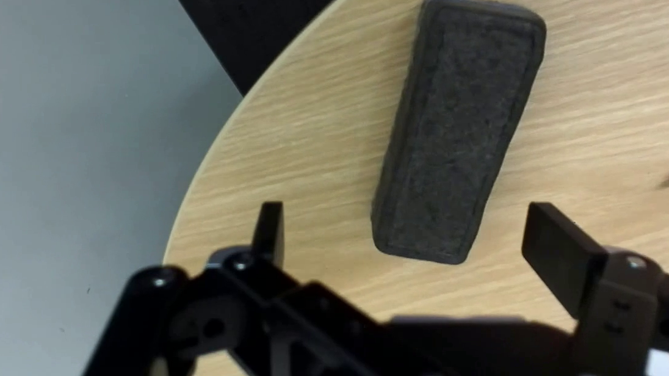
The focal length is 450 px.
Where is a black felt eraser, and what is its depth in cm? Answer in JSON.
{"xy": [478, 45], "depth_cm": 18.2}
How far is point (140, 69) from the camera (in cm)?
66.1
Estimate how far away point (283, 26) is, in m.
0.90
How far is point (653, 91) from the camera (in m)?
0.21
